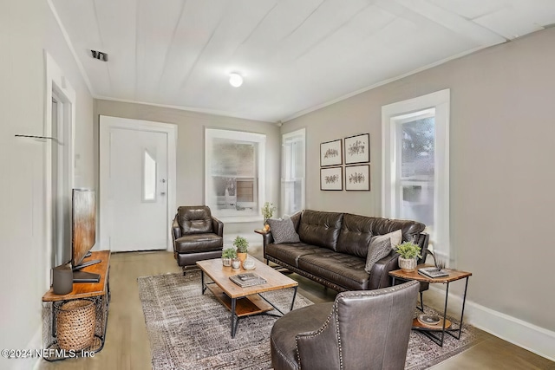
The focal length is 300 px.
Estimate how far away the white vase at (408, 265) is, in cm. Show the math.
Endpoints: (398, 264), (416, 264)
Real size ≈ 16.1 cm
Size in pixels = 416 - 398 = 18 px
Distance = focal length · real size / size in pixels = 300 · 16.1 / 18 = 268.3 cm
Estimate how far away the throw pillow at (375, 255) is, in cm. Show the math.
Endpoints: (365, 264), (390, 239)
Real size ≈ 34.2 cm
Size in pixels = √((390 - 365)² + (264 - 239)²) = 35 px
Distance = focal length · real size / size in pixels = 300 · 34.2 / 35 = 293.1 cm
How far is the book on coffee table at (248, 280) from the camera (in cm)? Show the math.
Endpoints: (229, 277), (266, 282)
Real size ≈ 33.5 cm
Size in pixels = √((266 - 229)² + (282 - 277)²) = 37 px
Distance = focal length · real size / size in pixels = 300 · 33.5 / 37 = 271.6 cm
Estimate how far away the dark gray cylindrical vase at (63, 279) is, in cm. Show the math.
Endpoints: (63, 264), (63, 294)
Real size ≈ 21.1 cm
Size in pixels = 294 - 264 = 30 px
Distance = focal length · real size / size in pixels = 300 · 21.1 / 30 = 211.0 cm
